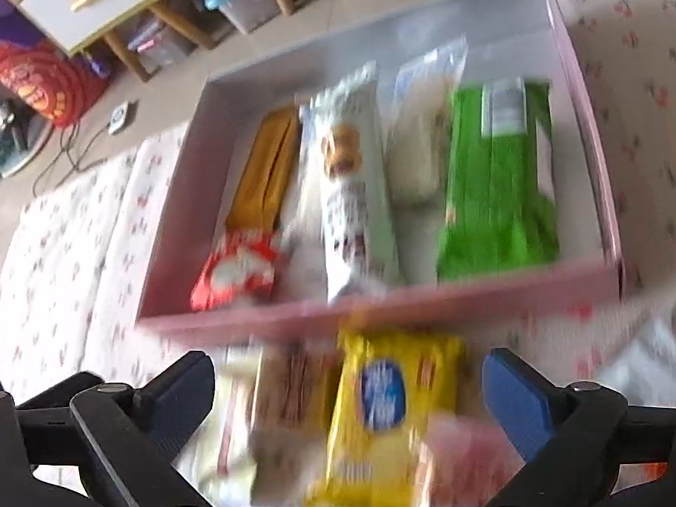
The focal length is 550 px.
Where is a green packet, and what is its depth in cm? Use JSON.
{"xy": [502, 215], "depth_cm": 22.4}
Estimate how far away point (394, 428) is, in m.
0.22
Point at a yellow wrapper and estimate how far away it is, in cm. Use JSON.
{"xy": [395, 379], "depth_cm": 23.1}
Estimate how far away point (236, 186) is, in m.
0.37
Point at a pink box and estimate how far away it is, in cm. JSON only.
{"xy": [515, 28], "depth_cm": 32.2}
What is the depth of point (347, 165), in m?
0.28
